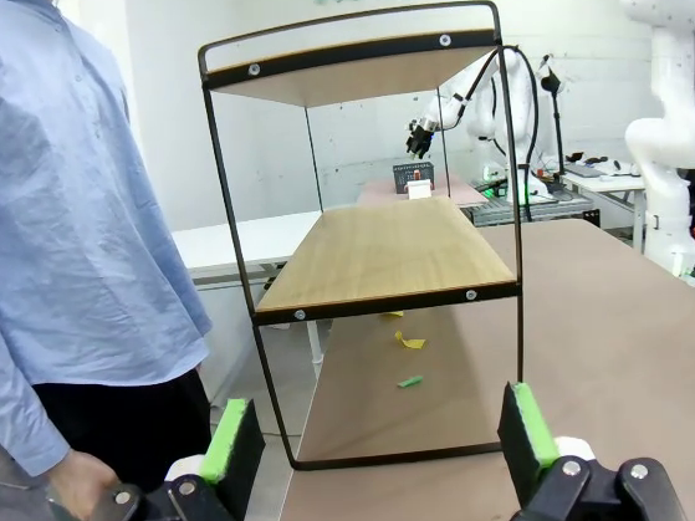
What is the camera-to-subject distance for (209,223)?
232.7 centimetres

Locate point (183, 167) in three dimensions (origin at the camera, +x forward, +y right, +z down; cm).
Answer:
(211.5, -81.8, -46.7)

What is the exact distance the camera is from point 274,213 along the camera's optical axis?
3689 mm

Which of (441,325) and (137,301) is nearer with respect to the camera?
(137,301)

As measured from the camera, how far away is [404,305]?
325 mm

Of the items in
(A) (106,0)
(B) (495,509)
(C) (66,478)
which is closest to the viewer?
(B) (495,509)

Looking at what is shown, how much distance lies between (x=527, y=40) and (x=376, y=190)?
2061 millimetres

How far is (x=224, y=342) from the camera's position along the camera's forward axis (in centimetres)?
218.8

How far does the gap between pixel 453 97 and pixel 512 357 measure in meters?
1.742

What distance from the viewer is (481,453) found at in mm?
362

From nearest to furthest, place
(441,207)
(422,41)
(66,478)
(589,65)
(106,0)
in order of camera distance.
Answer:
(422,41)
(66,478)
(441,207)
(106,0)
(589,65)

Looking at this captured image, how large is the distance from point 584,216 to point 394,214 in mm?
1687

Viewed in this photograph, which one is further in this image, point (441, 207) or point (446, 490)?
point (441, 207)

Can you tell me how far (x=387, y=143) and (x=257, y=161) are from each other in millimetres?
1048

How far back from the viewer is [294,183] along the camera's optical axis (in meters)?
3.629

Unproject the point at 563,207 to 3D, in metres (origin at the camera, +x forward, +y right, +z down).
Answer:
(1.903, 0.996, -0.248)

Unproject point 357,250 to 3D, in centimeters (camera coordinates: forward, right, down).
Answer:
(45.5, 1.0, -1.0)

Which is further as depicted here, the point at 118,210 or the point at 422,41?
the point at 118,210

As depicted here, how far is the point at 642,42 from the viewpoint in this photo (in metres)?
3.104

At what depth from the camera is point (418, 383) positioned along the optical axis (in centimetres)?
49.3

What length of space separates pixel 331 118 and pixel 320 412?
3299mm

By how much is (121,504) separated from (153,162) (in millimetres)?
1989

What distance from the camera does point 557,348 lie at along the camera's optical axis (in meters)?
0.508
